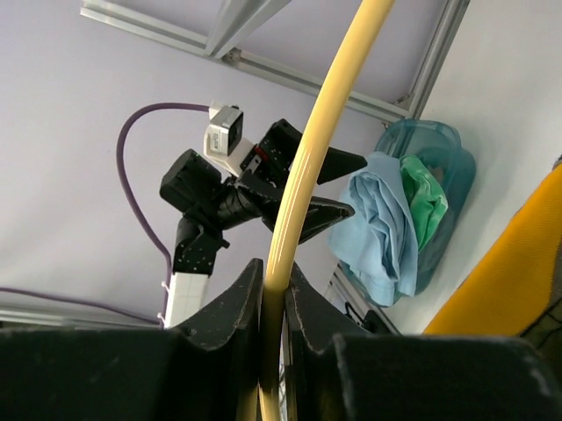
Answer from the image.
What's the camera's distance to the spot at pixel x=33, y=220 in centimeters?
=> approx. 75.5 cm
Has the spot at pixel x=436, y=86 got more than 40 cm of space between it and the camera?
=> yes
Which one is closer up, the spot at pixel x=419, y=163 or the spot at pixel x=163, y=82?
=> the spot at pixel x=419, y=163
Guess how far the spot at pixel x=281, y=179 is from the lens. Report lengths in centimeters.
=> approx. 42.6 cm
